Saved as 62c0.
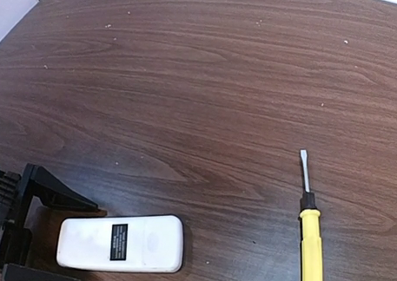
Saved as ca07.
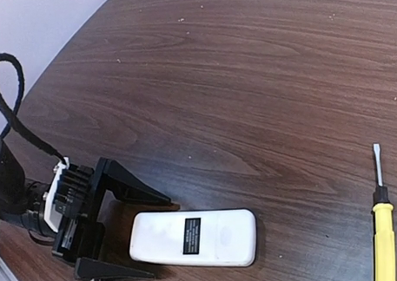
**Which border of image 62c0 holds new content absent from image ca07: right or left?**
right

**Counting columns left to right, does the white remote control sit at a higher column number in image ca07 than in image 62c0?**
yes

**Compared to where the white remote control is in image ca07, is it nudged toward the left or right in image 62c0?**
left

